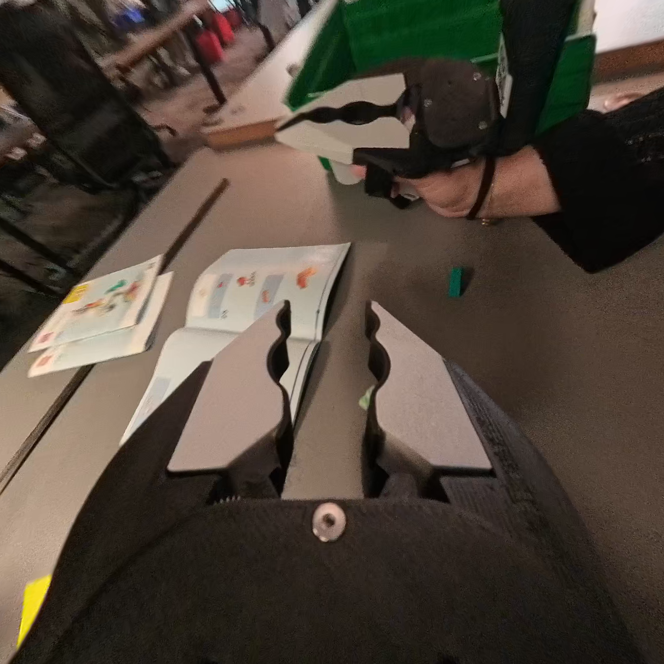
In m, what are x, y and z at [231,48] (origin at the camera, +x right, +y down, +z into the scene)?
(-1.557, -4.403, 4.333)

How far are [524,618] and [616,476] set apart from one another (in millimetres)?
177

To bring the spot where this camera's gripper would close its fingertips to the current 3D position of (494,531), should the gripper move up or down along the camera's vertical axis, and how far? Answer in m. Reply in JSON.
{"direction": "down", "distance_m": 0.050}

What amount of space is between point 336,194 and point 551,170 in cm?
22.9

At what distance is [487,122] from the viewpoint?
19.6 cm

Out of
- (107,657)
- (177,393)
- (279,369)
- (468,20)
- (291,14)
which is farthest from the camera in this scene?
(291,14)

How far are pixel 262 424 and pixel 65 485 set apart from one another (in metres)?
0.32

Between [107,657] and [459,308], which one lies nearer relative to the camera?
[107,657]

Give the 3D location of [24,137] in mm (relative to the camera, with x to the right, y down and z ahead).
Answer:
(-1615, -1023, 1464)

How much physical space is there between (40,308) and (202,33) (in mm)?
4784

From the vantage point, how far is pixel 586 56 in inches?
8.30

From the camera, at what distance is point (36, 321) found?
1784 millimetres

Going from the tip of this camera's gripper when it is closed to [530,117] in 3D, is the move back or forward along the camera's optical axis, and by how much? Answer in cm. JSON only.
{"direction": "forward", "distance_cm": 3.7}

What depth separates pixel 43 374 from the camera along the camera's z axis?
0.35 m

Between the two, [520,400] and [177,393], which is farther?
[520,400]

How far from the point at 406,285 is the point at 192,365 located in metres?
0.22

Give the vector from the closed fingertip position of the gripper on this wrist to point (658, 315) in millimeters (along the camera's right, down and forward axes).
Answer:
(219, 4, 35)

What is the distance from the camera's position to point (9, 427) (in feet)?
1.05

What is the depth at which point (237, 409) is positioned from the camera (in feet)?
0.25

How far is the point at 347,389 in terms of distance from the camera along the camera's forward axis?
0.23 metres

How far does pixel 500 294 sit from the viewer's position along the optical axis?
0.747 feet

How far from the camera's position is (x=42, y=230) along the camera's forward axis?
261.3 centimetres

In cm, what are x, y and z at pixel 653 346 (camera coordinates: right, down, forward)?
(20.6, 0.9, 17.9)

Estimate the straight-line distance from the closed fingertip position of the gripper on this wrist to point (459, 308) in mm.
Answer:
133

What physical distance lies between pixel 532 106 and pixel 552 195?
78 millimetres

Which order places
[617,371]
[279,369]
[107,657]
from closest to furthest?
1. [107,657]
2. [279,369]
3. [617,371]
